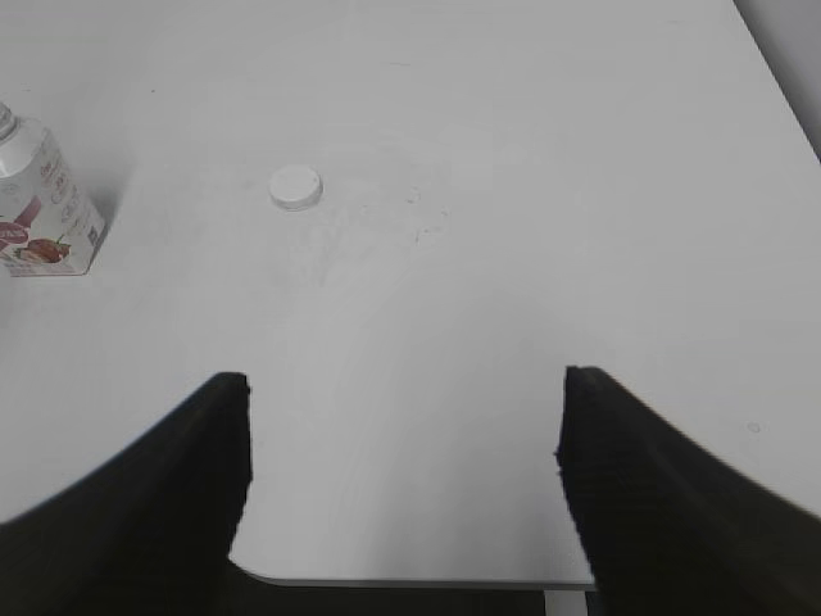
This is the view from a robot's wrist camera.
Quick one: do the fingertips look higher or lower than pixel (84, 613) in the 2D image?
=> Higher
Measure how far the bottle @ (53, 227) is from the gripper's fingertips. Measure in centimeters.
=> 37.9 centimeters
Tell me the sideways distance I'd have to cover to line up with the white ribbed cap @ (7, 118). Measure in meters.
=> Left: 0.228 meters
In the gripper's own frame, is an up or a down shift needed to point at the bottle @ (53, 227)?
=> Down
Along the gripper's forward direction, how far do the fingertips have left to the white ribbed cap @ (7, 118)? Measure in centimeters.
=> 28.4 centimeters
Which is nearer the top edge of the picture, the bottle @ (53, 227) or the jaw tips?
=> The bottle @ (53, 227)
